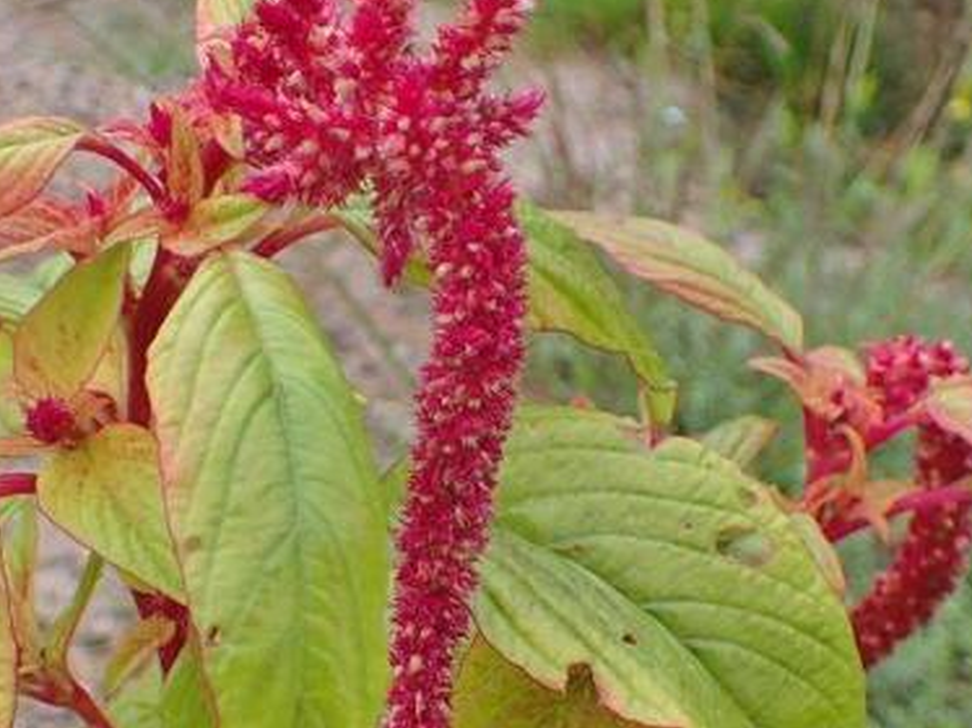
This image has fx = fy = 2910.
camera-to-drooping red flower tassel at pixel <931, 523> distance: 71.1cm
